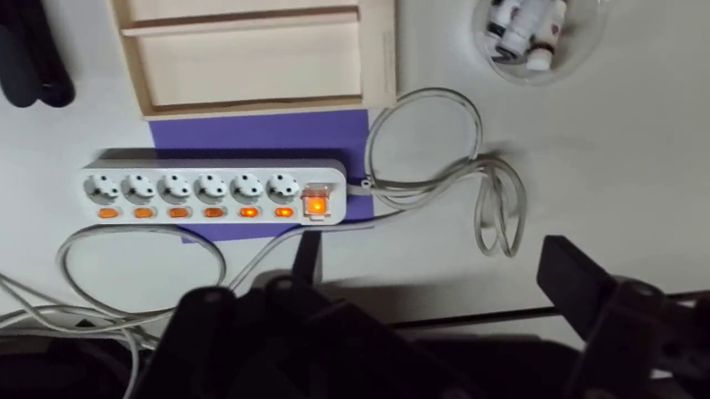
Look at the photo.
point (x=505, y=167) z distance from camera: 50.6 cm.
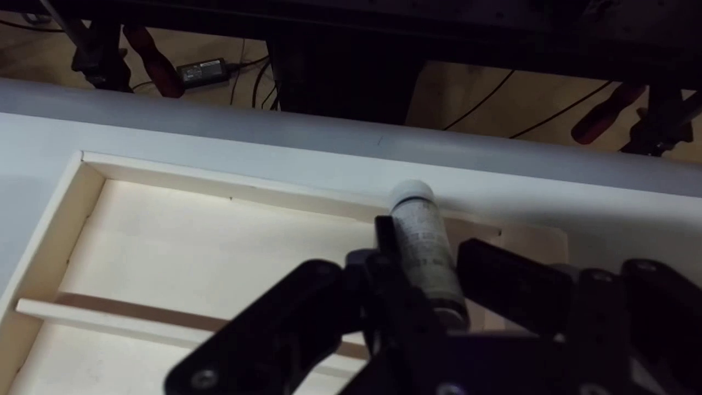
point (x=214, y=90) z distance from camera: 113.2 cm.
